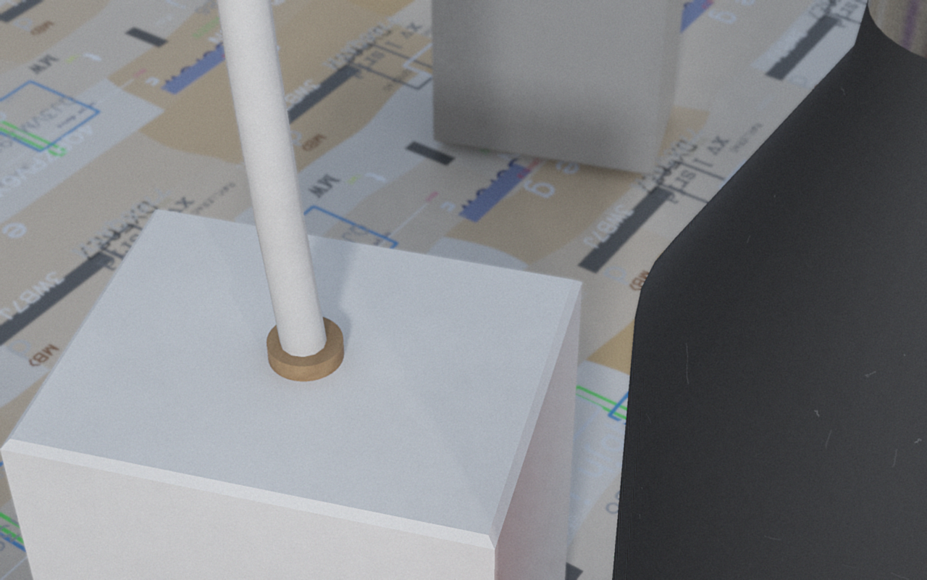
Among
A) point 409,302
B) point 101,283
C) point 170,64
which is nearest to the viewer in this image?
point 409,302

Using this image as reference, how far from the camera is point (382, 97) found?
748mm

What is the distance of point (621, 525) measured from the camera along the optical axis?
1.012 feet

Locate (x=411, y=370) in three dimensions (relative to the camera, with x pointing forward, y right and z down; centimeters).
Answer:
(41.3, -1.3, 2.0)

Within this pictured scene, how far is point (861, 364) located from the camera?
24.6 centimetres

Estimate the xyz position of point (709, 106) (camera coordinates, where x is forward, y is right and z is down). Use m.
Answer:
(0.742, 0.107, -0.079)

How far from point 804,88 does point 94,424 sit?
44.2 cm

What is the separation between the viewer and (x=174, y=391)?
408 mm

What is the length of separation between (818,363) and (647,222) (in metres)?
0.435

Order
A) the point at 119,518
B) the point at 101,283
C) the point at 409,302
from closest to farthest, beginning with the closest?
the point at 119,518 < the point at 409,302 < the point at 101,283

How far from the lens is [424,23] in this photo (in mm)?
793

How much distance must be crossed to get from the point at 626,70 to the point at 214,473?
0.332 m

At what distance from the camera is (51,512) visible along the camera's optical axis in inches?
16.03

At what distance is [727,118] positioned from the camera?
28.96 inches

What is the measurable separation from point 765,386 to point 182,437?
18.1 centimetres

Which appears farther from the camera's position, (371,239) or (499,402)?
(371,239)

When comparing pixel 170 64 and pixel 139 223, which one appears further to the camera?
pixel 170 64

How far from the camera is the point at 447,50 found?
685 millimetres

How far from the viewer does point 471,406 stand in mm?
404

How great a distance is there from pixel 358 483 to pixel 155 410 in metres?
0.054

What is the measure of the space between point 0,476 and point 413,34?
0.306 meters

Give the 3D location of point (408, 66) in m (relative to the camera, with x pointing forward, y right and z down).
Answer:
(0.766, -0.025, -0.100)
